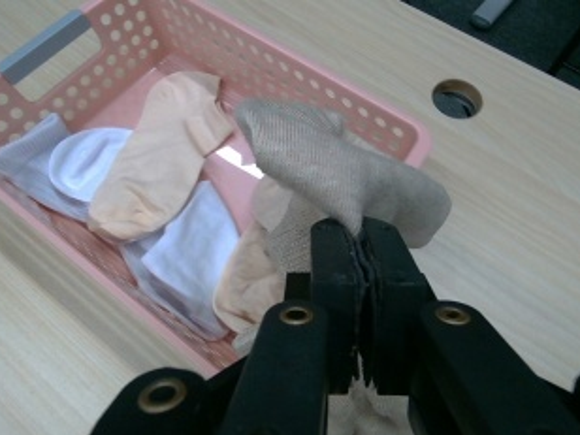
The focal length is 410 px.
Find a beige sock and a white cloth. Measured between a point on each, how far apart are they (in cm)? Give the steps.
Beige sock: pixel (144, 193), depth: about 32.0 cm
White cloth: pixel (85, 153), depth: about 35.0 cm
Gap in the image plane: about 7.3 cm
Depth gap = 35.0 - 32.0 = 3.0 cm
Distance = sqrt(gap in the image plane^2 + depth gap^2) = sqrt(7.3^2 + 3.0^2) = 7.9 cm
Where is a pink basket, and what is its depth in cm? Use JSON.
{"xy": [162, 36], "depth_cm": 39.4}
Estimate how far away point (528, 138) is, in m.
0.381
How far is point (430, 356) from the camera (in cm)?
6.7
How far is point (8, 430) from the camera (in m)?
0.279
